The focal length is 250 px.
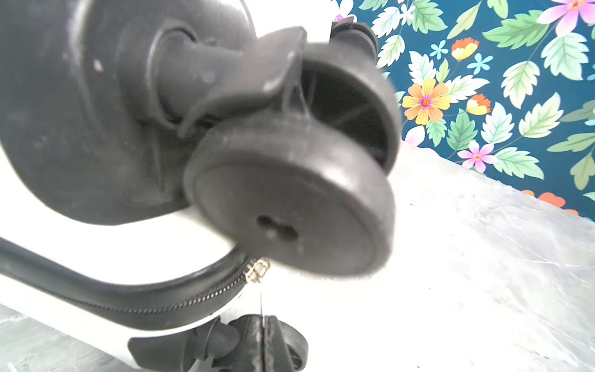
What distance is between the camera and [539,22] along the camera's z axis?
429mm

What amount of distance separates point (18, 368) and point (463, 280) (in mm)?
421

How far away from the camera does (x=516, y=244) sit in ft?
1.240

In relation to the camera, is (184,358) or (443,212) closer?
(184,358)

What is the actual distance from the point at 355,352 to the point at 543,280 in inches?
10.65

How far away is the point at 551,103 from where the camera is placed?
0.456m

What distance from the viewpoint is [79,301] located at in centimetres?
9.2

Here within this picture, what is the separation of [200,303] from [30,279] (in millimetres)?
67

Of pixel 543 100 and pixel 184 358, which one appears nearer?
pixel 184 358

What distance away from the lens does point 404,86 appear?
56.7cm

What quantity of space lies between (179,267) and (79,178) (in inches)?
1.86

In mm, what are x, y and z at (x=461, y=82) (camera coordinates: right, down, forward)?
(303, -181, 509)

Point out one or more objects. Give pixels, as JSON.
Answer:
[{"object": "wheel", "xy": [289, 210]}, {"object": "zip slider", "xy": [258, 268]}, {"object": "thin thread", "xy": [261, 309]}]

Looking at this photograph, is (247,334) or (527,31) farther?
(527,31)

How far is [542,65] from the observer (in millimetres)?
446

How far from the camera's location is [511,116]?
0.488 meters

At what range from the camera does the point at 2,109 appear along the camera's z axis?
2.03 inches

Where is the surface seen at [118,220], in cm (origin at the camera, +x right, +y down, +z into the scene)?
(-5.7, 1.0, 7.3)
